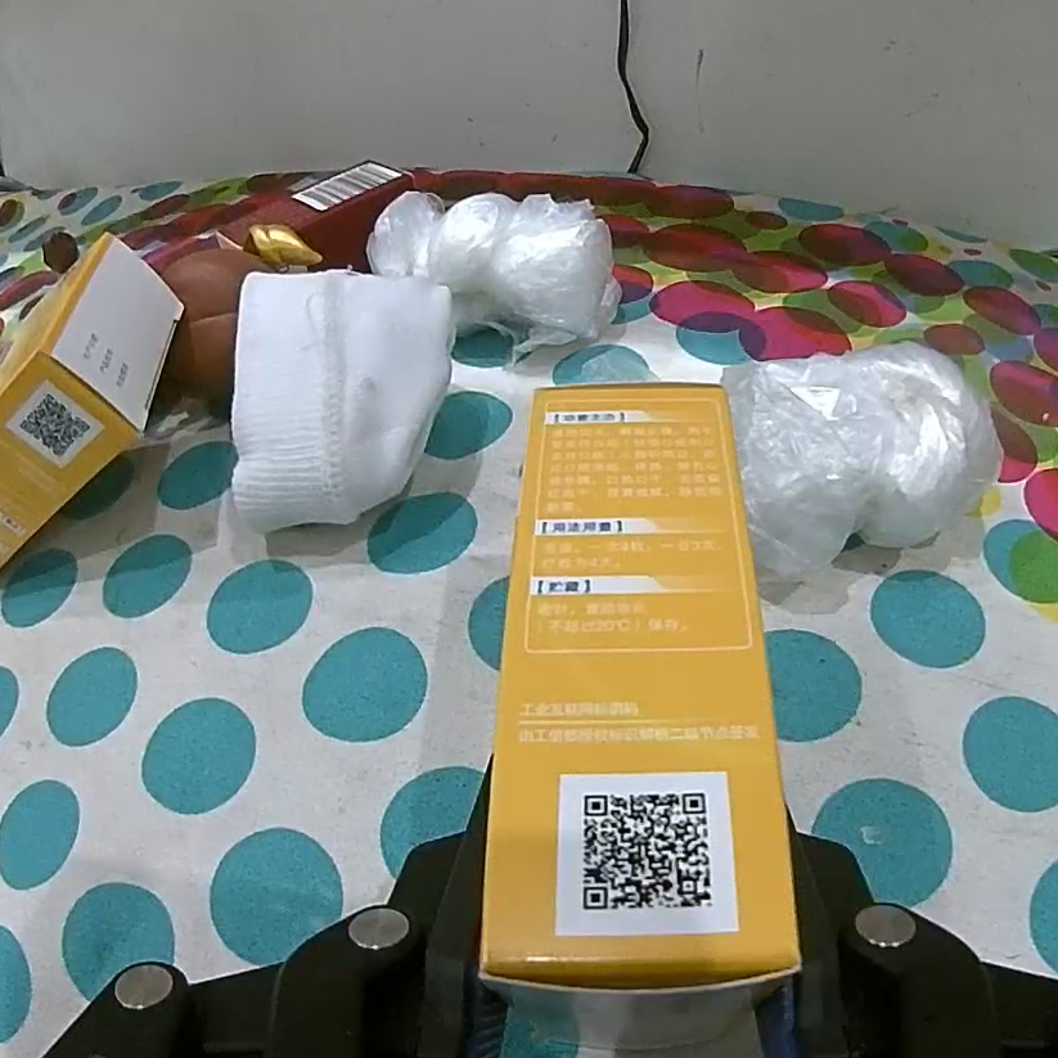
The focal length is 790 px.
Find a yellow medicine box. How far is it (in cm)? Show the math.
Pixel: (636, 656)
Edges: (496, 687), (770, 687)
Apparent size = 770 − 496 = 274 px
True size ≈ 3.1 cm
Depth = focal length × true size ÷ apparent size = 790 × 3.1 ÷ 274 = 8.9 cm
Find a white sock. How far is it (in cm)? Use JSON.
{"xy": [333, 405], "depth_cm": 14.4}
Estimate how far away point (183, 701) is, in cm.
13.9
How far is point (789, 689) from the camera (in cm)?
14.3
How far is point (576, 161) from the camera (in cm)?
29.1
